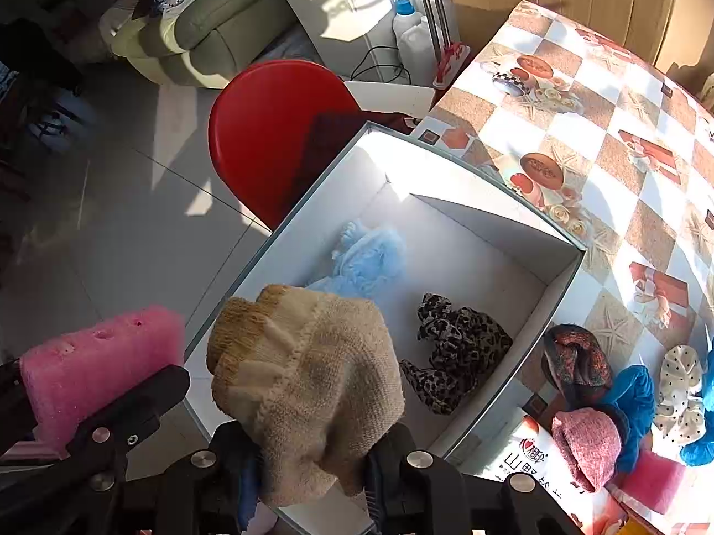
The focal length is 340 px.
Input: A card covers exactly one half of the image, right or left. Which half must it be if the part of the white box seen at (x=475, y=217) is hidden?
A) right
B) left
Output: A
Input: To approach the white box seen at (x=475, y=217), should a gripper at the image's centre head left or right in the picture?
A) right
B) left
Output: A
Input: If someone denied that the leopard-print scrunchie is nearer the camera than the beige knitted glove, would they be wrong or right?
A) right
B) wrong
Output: A
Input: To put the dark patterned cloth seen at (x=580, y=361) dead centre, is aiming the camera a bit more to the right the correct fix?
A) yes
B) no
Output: A
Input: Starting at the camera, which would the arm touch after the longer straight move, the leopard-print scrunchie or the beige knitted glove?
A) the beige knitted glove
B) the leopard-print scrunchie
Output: B
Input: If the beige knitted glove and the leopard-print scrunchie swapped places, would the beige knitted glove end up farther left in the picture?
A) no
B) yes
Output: A
